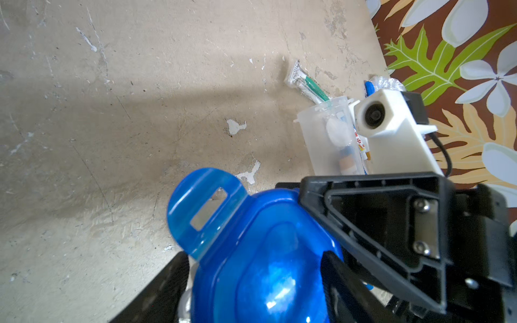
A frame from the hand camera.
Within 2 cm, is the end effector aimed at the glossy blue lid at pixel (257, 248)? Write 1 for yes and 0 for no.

1

